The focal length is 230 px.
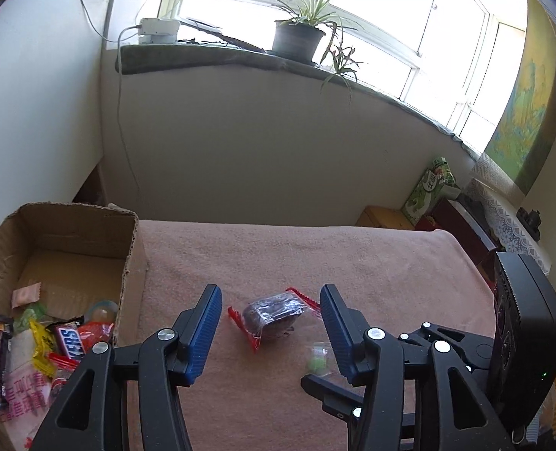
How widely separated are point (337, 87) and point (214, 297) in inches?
25.49

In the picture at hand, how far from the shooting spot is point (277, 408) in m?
0.140

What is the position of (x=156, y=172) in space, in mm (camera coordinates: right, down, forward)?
(-350, -154, 599)

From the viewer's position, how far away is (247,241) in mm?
263

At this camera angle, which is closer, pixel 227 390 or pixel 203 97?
pixel 227 390

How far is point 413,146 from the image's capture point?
751 millimetres

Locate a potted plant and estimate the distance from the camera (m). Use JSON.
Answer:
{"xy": [298, 40], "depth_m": 0.470}

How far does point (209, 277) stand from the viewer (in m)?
0.214

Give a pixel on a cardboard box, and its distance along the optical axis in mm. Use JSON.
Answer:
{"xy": [133, 250], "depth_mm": 144}

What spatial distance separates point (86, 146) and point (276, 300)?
0.588m

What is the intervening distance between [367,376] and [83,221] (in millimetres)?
236

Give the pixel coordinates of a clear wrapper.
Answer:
(316, 361)

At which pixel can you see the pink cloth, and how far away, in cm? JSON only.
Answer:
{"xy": [314, 250], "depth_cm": 28.1}

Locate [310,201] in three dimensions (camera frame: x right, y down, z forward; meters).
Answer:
(0.116, -0.085, 0.821)

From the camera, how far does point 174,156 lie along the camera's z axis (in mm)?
585

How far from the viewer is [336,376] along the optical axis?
0.171 metres

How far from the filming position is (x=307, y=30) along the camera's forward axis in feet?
1.473

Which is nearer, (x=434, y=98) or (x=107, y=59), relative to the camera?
(x=107, y=59)

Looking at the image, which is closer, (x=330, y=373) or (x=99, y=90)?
(x=330, y=373)

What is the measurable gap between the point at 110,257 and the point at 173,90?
468mm

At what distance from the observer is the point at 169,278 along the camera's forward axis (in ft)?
0.653
